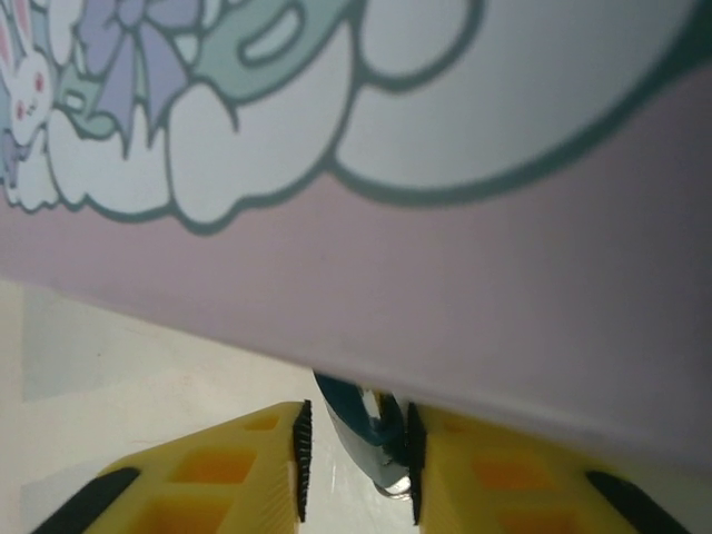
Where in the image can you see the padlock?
(354, 428)

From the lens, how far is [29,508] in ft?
0.860

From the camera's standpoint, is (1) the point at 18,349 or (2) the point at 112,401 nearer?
(2) the point at 112,401

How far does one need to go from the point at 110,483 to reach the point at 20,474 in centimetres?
29.1

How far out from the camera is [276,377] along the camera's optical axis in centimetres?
13.4

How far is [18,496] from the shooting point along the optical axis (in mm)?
272

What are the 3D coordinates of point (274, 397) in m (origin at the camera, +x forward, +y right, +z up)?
(0.135, -0.024, -0.041)

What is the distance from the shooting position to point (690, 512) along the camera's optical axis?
7.8 centimetres

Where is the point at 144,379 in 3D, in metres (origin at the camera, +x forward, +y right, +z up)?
(0.181, -0.087, -0.048)

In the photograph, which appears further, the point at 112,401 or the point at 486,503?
the point at 112,401

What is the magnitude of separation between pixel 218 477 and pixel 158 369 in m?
0.115

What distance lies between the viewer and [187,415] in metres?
0.163

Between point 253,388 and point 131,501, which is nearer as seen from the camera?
point 131,501

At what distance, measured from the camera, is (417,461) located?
0.085 m

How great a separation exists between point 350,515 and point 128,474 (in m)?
0.075

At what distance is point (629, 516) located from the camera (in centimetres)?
5.4

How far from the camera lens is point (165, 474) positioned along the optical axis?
0.063 m

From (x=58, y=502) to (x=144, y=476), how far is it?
0.790 feet
